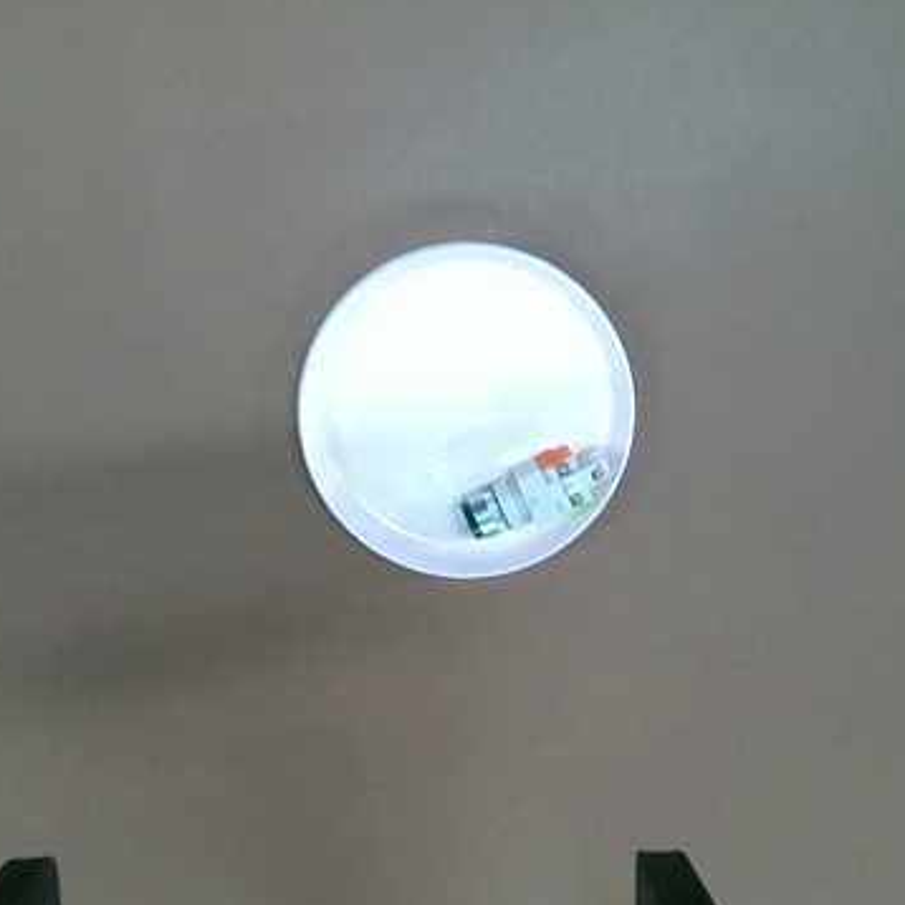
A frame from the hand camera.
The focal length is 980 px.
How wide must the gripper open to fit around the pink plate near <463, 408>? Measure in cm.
About 18.5cm across.
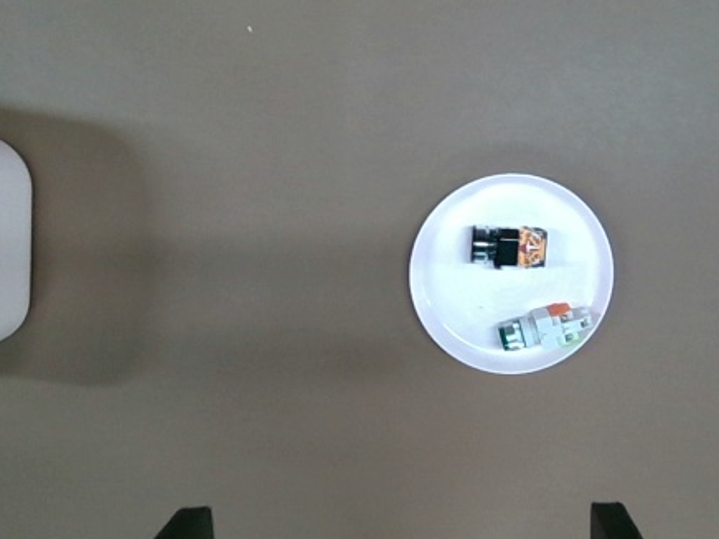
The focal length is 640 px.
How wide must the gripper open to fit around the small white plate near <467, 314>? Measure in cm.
About 18.7cm across.
